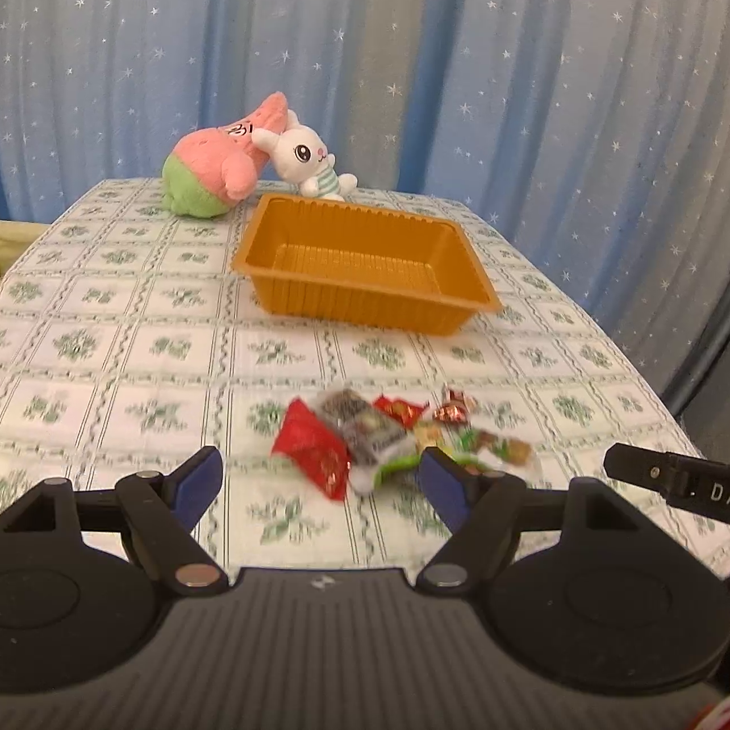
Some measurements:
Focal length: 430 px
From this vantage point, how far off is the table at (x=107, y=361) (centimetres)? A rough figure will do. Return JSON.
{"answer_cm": 35}
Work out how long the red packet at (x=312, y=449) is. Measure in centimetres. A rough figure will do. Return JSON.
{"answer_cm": 6}
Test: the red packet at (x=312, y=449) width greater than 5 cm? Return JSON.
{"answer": false}
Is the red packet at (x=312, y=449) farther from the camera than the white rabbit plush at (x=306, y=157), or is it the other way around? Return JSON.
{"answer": "white rabbit plush"}
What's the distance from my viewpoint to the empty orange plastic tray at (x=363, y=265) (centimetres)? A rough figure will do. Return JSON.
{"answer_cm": 55}
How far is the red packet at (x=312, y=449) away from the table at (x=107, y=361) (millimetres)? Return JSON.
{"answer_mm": 213}
